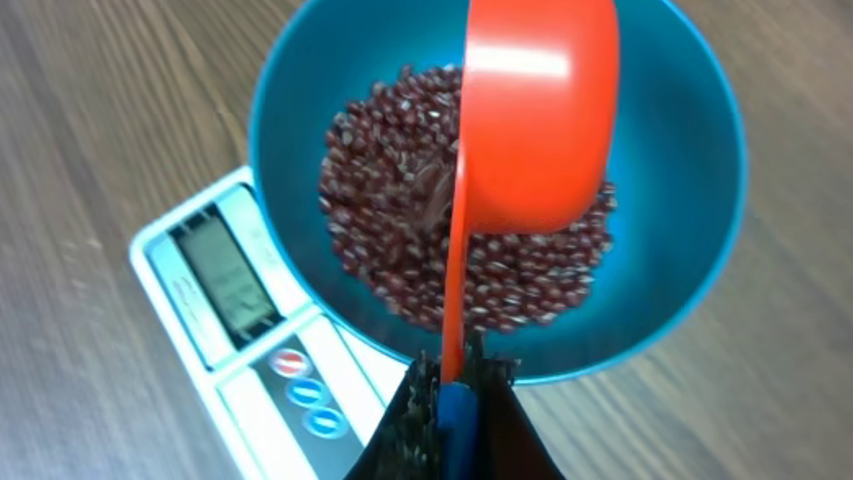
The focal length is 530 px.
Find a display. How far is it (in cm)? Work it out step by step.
Pixel: (239, 298)
Edge pixels: (206, 291), (249, 265)
Span in pixels = √((249 − 206)² + (291 − 265)²) = 50 px
Actual span ≈ 2.2 cm
Depth = focal length × actual span / span in pixels = 530 × 2.2 / 50 = 23.3 cm
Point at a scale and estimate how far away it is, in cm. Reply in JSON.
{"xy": [295, 384], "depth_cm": 22.4}
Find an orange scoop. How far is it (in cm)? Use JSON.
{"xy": [542, 45], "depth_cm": 9.2}
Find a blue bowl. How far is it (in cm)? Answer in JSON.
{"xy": [382, 18], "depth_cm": 21.7}
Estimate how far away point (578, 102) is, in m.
0.093
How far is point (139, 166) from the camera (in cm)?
26.9
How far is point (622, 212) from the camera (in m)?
0.232
